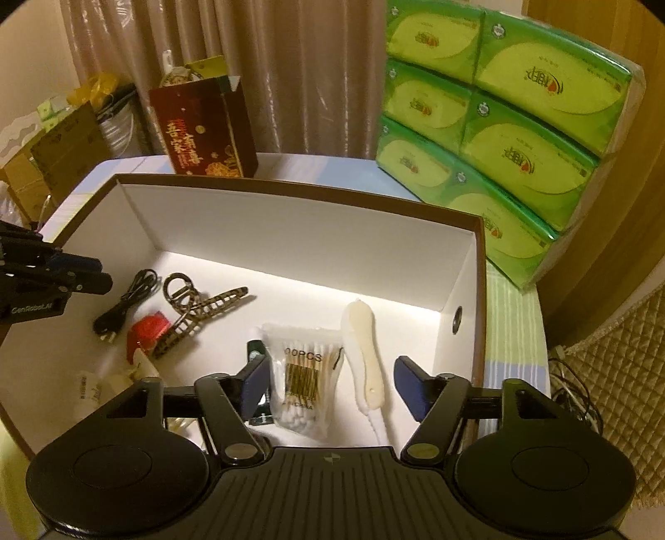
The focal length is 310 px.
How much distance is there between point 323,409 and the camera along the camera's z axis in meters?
0.211

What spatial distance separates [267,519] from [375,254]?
215 mm

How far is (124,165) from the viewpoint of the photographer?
48.6cm

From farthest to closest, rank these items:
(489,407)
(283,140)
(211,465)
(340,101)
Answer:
(283,140) → (340,101) → (489,407) → (211,465)

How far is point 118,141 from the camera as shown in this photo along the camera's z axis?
1070 mm

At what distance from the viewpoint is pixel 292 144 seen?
4.387ft

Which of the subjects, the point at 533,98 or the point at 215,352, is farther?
the point at 215,352

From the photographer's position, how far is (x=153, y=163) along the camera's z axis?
476 millimetres

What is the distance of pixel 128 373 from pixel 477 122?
37.8 cm

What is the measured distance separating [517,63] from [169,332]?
0.378 metres

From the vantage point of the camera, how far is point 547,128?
7.03 inches

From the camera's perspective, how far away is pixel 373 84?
41.06 inches

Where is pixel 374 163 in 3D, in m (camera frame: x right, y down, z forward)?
(0.063, -0.181, 0.428)

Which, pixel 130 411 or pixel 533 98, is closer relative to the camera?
pixel 130 411

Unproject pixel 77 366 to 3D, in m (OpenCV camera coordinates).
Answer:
(-0.269, 0.083, 0.240)

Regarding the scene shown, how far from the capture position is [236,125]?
1.091 ft

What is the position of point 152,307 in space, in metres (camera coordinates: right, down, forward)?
(-0.191, 0.021, 0.294)

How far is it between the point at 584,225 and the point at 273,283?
538 millimetres

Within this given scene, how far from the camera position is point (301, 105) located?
1.214 metres

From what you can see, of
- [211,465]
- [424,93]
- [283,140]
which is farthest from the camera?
[283,140]

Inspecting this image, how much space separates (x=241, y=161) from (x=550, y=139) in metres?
0.345

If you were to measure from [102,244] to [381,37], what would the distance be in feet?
3.779

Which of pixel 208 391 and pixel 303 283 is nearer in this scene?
pixel 208 391
